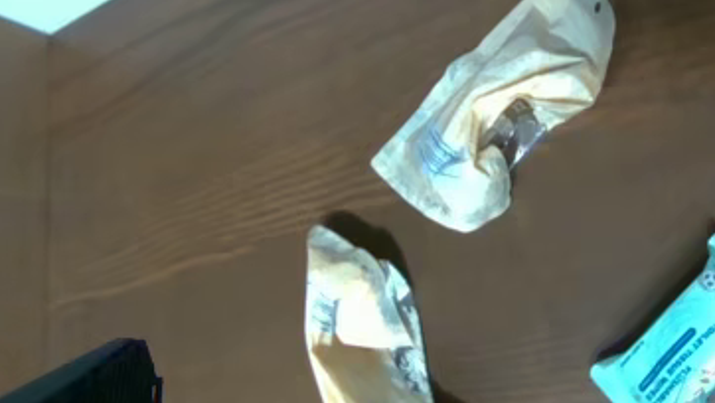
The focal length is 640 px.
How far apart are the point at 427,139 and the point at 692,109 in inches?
7.45

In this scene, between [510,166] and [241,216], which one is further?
[241,216]

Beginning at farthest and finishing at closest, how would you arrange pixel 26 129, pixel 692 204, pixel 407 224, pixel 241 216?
pixel 26 129, pixel 241 216, pixel 407 224, pixel 692 204

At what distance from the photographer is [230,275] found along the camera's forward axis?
624 mm

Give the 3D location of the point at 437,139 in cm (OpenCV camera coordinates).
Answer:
(5.9, -4.5, 46.2)

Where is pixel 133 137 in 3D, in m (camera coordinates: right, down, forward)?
(-0.238, -0.071, 0.736)

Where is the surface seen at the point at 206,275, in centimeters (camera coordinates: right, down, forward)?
(-13.9, 6.8, 64.2)

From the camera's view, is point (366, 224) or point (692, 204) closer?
point (692, 204)

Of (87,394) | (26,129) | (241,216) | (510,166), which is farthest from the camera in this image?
(26,129)

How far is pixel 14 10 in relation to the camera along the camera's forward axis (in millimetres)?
814

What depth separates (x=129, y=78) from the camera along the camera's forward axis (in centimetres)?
75.8

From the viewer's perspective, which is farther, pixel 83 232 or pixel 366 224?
pixel 83 232

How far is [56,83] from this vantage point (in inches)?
32.98

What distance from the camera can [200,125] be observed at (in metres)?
0.68

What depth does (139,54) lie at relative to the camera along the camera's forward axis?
756mm

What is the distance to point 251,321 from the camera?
0.60 meters

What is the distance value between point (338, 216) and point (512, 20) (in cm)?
21.9

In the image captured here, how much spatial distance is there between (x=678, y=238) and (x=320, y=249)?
26.2 centimetres

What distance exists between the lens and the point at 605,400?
416 millimetres

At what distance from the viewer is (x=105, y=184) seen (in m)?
0.75

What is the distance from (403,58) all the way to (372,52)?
0.04 metres

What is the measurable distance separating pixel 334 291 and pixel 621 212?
213 mm

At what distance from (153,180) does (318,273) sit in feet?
0.96
